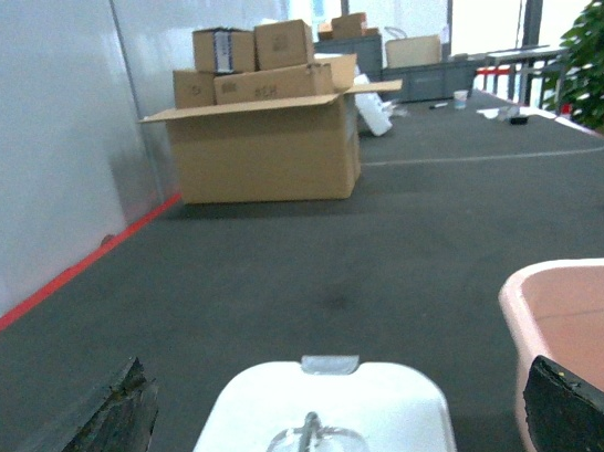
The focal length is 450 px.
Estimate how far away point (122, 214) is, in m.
1.108
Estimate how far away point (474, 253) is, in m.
0.764
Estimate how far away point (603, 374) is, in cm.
39.2
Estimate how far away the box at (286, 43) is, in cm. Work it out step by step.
Real span ≈ 13.7 cm
Opposite edges: (257, 48), (312, 40)
Span in pixels = sqrt((312 - 257)^2 + (48 - 40)^2) = 56 px
Distance from the camera = focal length * real span / span in pixels = 450 * 13.7 / 56 = 110.1 cm
